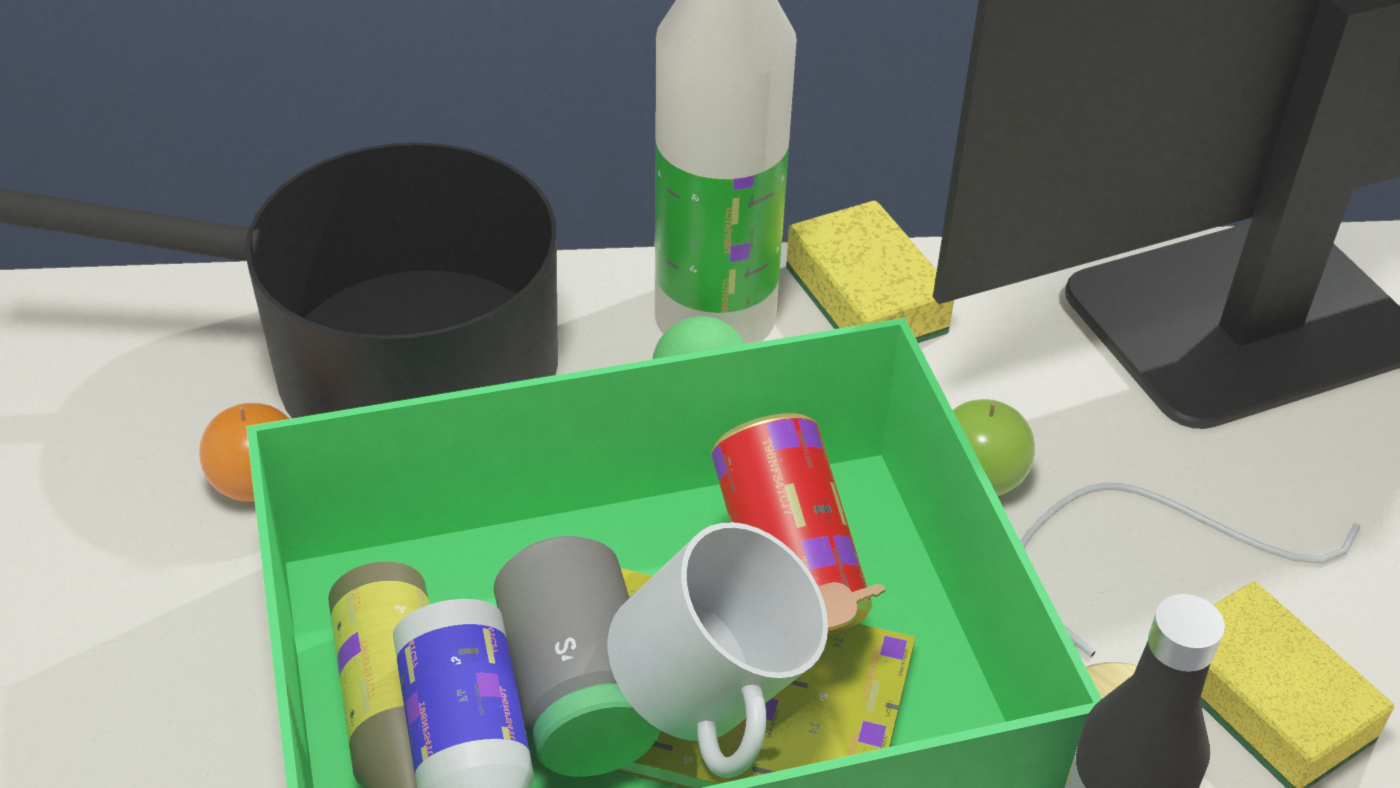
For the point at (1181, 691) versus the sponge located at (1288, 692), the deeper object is the sponge located at (1288, 692).
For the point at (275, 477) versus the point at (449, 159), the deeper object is the point at (449, 159).
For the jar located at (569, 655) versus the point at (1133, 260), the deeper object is the point at (1133, 260).
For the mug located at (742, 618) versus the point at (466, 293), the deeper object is the point at (466, 293).
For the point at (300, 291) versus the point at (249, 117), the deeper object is the point at (249, 117).
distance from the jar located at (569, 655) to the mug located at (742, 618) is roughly 10.2 centimeters
